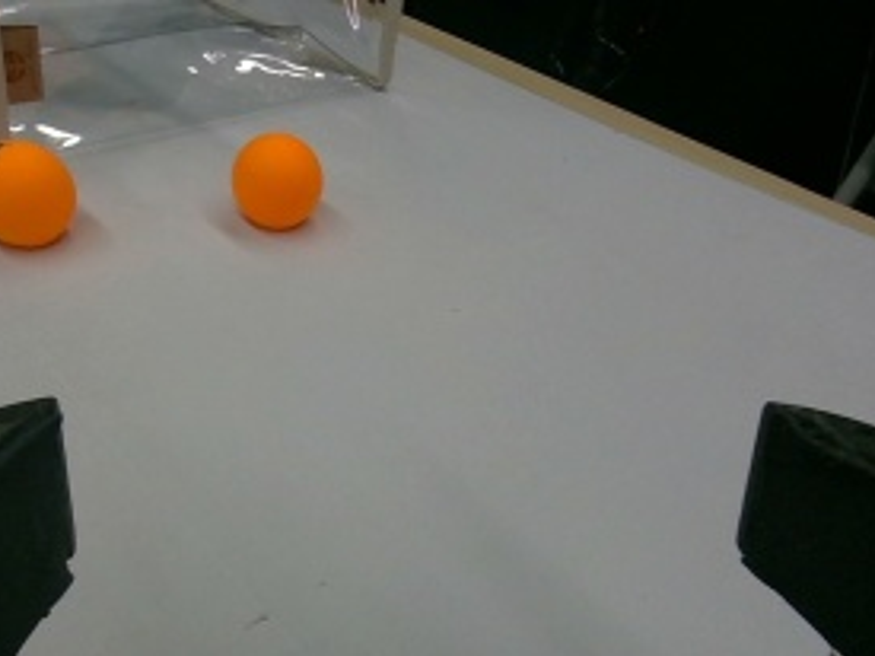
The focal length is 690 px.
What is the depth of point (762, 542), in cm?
8.3
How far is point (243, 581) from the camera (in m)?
0.18
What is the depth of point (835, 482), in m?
0.07
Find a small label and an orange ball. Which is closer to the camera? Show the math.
Small label: pixel (17, 36), depth ~ 28.5 cm
Orange ball: pixel (20, 183), depth ~ 25.4 cm
Compare the depths: 25.4 < 28.5
Closer to the camera: orange ball
